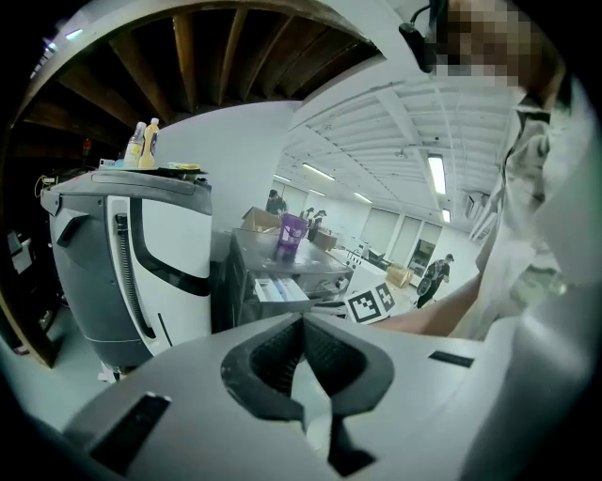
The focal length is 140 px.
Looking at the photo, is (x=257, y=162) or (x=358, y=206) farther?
(x=358, y=206)

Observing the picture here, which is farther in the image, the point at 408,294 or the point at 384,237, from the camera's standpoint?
the point at 384,237

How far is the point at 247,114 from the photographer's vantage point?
1271mm

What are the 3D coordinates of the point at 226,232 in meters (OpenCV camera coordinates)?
(-0.731, -0.099, 1.313)

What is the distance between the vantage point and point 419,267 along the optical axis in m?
4.49

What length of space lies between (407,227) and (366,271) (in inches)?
149.83

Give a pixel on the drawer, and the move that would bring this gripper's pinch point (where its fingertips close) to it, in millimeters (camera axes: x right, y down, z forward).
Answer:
[277,289], offset (-88, 119, 386)

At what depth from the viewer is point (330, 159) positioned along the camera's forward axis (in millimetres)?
3461

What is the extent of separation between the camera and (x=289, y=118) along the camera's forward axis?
5.182ft

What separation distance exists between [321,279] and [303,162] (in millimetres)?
4612

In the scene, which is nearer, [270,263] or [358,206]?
[270,263]

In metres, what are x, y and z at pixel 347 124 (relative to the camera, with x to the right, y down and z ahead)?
(0.776, -1.930, 1.854)

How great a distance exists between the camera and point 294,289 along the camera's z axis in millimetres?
517

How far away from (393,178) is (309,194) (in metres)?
3.83

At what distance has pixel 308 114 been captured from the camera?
159.4 cm

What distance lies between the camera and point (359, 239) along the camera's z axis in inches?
247.07

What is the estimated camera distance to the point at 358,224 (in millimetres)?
6280

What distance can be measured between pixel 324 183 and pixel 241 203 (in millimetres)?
4695
